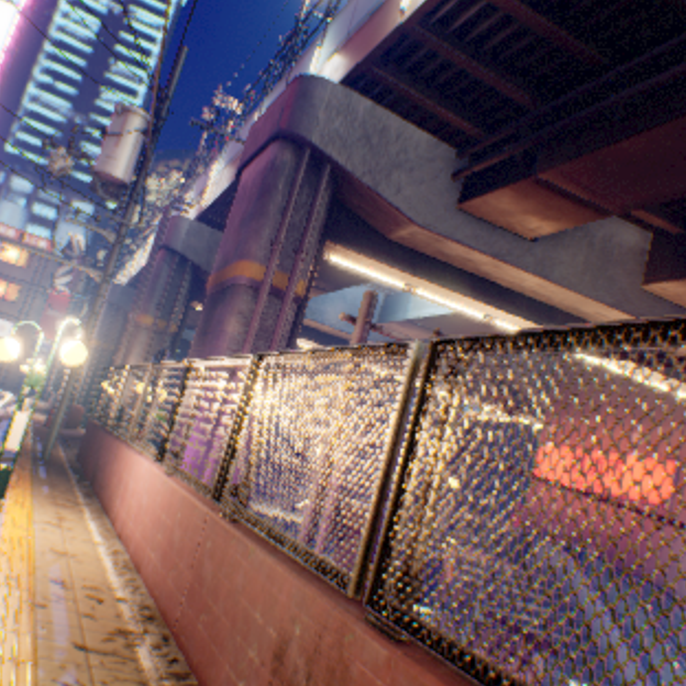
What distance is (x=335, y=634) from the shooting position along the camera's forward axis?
10.5 ft

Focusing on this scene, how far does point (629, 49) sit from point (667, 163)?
200 cm

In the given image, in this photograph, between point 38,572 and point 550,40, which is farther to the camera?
point 550,40

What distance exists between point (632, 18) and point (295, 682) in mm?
11263

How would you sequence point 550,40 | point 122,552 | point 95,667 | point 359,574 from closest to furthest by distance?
point 359,574, point 95,667, point 122,552, point 550,40

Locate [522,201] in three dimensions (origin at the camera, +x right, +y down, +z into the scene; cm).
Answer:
(362, -297, 1492)

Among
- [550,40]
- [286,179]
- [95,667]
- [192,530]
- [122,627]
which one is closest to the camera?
[95,667]

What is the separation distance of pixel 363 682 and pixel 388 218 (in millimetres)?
13625

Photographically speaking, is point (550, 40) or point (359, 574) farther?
point (550, 40)

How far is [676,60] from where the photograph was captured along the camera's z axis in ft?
36.7

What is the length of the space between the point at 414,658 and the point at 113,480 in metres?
8.41

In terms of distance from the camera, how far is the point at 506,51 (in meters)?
12.9

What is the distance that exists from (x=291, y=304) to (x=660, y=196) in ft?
23.5

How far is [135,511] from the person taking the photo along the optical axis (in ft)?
26.5

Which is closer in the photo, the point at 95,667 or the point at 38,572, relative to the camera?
the point at 95,667

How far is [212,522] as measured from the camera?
17.5ft

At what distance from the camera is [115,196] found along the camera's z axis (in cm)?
1618

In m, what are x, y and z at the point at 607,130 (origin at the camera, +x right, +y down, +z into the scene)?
(4.34, -3.57, 12.11)

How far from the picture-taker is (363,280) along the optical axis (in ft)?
79.6

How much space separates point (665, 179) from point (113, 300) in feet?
133

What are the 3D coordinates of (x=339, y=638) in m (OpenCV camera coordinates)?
(-0.03, 1.30, 3.17)

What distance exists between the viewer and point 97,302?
15.1 metres

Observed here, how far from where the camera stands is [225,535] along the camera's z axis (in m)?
4.97
